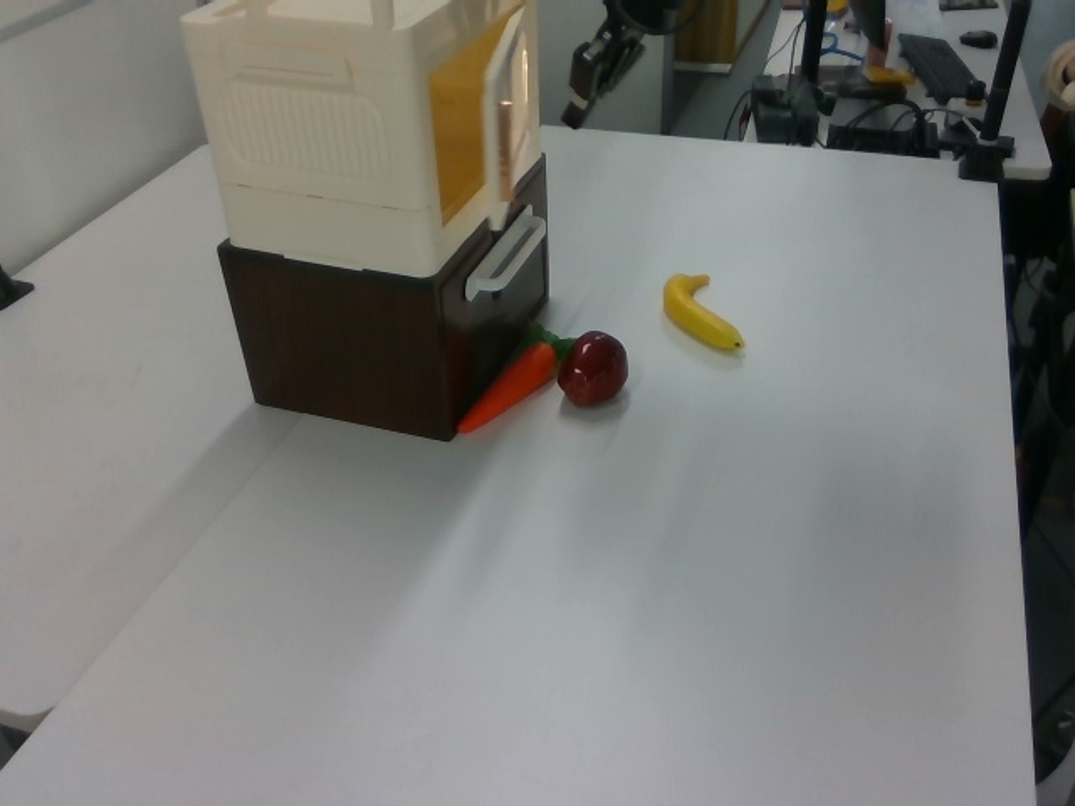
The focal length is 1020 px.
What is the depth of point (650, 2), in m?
0.966
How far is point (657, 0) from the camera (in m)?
0.967
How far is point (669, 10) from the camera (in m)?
0.980
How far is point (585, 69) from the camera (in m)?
0.999
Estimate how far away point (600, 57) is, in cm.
101.4
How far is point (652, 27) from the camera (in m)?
0.986
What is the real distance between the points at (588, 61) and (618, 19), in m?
0.048
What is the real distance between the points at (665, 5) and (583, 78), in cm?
10.3
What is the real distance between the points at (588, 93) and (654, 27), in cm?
8.9
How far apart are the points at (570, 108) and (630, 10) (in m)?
0.127
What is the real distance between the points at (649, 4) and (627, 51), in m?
0.056
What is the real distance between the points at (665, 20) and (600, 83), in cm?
9.0
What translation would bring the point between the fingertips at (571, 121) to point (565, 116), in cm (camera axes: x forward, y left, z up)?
-1.3, 0.7, 0.2
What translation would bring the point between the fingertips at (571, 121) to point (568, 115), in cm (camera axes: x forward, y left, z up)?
-1.7, 0.4, 0.2
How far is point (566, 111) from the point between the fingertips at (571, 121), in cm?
2.0
